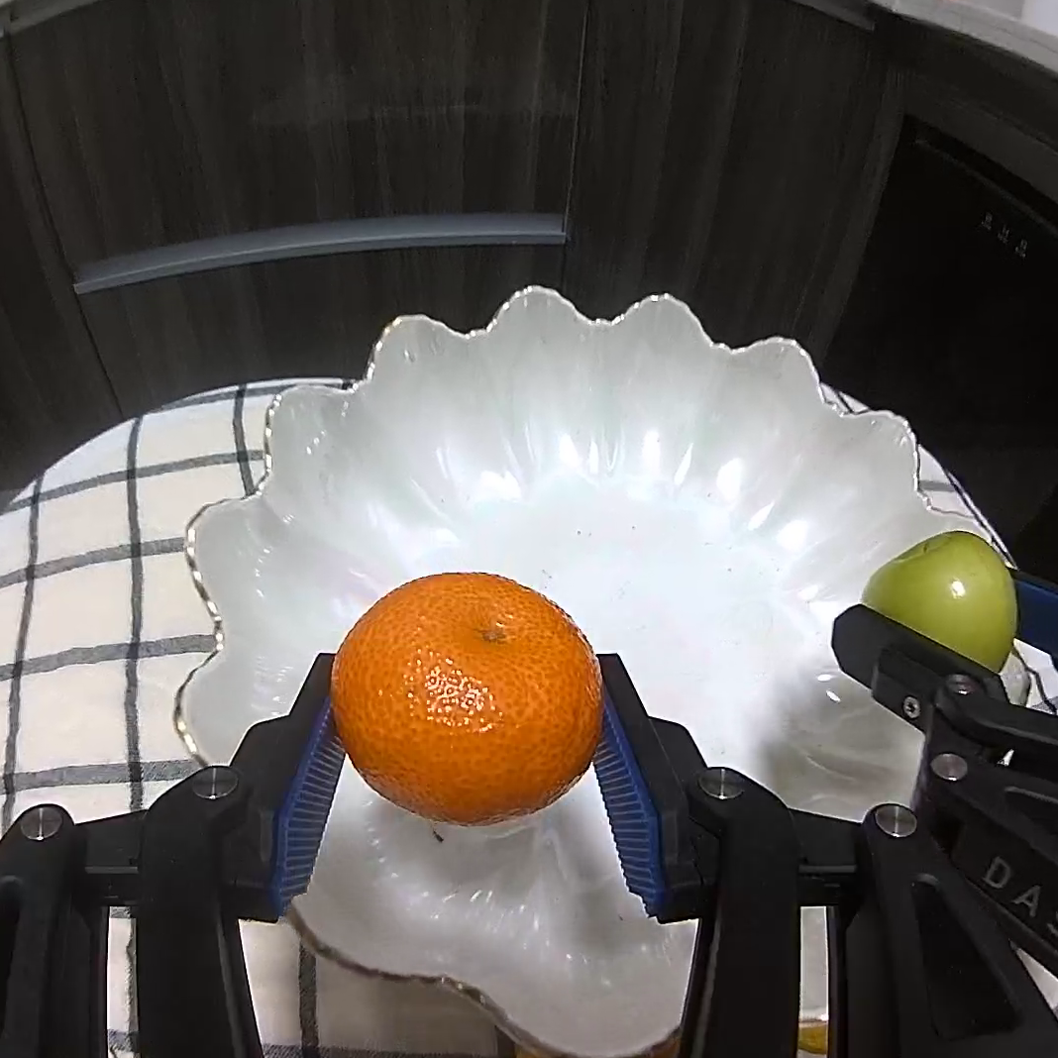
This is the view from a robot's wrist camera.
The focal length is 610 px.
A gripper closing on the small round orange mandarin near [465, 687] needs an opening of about 43 mm.
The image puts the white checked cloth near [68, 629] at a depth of 225 mm.
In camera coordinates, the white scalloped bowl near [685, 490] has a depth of 267 mm.
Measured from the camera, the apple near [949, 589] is 114 mm away.
